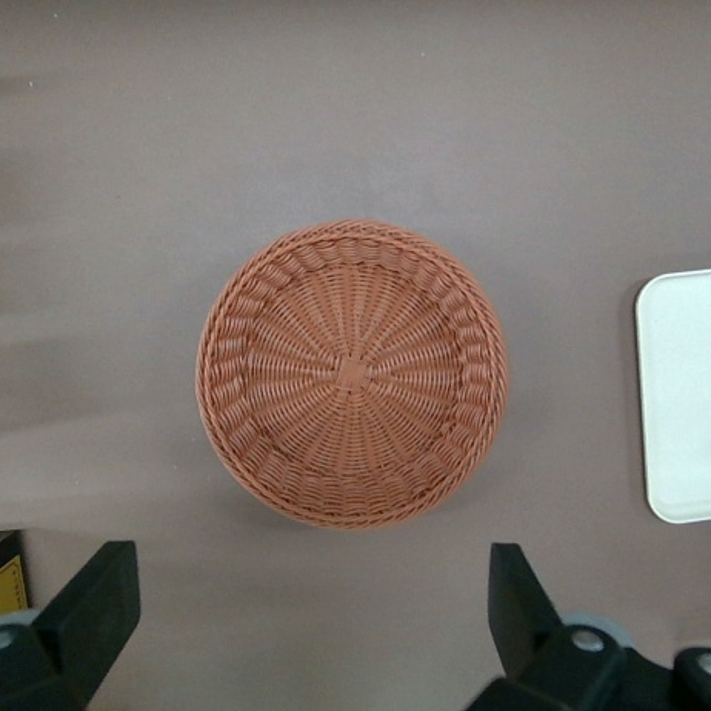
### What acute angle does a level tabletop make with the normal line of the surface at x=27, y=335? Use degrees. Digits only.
90

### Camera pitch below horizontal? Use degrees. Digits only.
85

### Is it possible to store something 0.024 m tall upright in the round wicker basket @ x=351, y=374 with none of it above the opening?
yes

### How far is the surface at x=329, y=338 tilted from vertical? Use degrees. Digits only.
87

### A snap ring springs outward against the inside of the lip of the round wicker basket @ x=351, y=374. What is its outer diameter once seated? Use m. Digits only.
0.275

